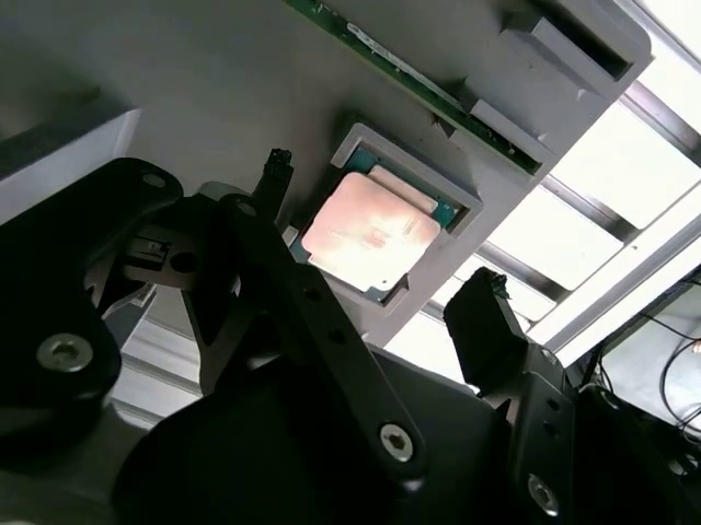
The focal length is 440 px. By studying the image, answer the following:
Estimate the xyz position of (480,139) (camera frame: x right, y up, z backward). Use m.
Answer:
(0.041, 0.037, -0.134)

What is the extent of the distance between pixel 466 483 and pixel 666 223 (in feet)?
0.574

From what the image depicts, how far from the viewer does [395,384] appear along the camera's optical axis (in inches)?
3.20

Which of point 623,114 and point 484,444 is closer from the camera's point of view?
point 484,444

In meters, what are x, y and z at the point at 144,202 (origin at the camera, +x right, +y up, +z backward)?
(-0.044, 0.012, -0.092)

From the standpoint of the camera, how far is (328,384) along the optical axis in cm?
7.0

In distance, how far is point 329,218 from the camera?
16.3 cm

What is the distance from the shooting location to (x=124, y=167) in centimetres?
9.9

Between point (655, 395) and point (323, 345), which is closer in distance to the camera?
point (323, 345)

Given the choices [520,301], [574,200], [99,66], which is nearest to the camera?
[99,66]

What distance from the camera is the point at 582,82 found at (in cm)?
13.4

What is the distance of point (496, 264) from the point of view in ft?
0.654

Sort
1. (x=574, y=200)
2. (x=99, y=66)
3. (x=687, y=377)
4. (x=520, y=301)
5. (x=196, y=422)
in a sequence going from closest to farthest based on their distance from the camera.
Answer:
1. (x=196, y=422)
2. (x=99, y=66)
3. (x=574, y=200)
4. (x=520, y=301)
5. (x=687, y=377)

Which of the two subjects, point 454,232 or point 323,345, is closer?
point 323,345

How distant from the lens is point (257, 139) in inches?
6.37

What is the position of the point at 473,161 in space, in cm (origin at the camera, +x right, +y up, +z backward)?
(4.7, 3.7, -16.3)

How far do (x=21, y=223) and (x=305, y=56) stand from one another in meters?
0.104

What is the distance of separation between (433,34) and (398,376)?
0.114 m

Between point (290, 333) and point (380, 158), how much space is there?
0.299ft

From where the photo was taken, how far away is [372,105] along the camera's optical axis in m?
0.154

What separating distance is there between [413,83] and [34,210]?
0.104 meters

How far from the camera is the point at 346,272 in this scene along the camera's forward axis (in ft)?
0.582

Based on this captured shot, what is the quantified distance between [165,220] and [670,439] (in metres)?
1.919
